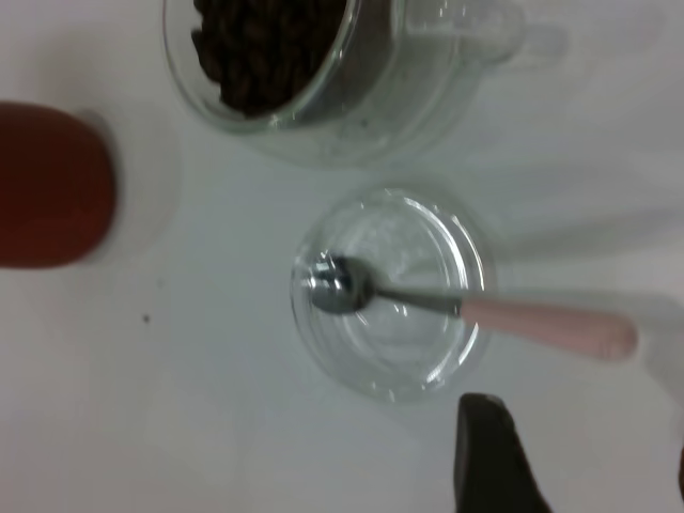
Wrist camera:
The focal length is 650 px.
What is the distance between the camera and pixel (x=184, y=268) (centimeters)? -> Approximately 35.4 centimeters
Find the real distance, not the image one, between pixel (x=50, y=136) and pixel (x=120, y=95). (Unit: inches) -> Approximately 2.0 inches
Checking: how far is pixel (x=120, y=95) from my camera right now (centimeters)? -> Approximately 38.3 centimeters
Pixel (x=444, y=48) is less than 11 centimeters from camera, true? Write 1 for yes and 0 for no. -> 0
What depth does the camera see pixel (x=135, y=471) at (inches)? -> Approximately 15.1 inches
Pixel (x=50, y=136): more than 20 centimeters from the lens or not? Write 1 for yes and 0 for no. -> 1
